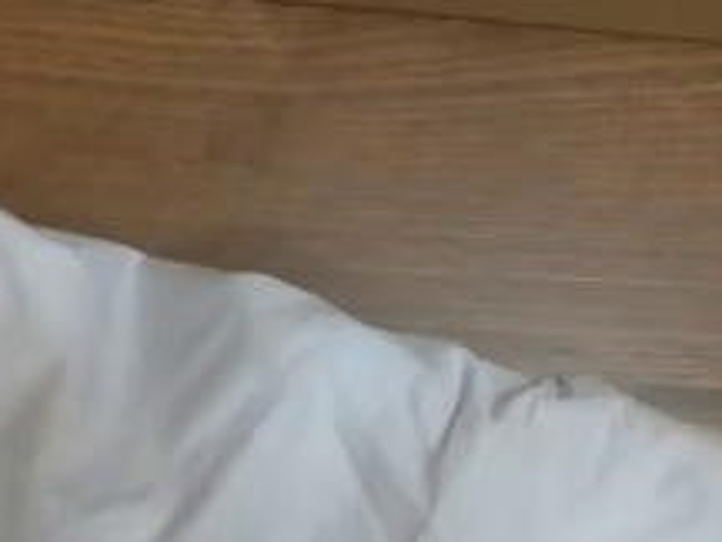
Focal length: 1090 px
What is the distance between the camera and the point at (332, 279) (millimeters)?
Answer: 461
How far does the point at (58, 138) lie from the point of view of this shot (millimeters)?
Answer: 467
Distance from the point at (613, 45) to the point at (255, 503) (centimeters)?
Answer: 26.3
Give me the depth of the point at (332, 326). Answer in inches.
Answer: 17.8
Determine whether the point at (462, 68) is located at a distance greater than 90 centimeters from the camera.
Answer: No
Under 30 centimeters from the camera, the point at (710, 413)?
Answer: No
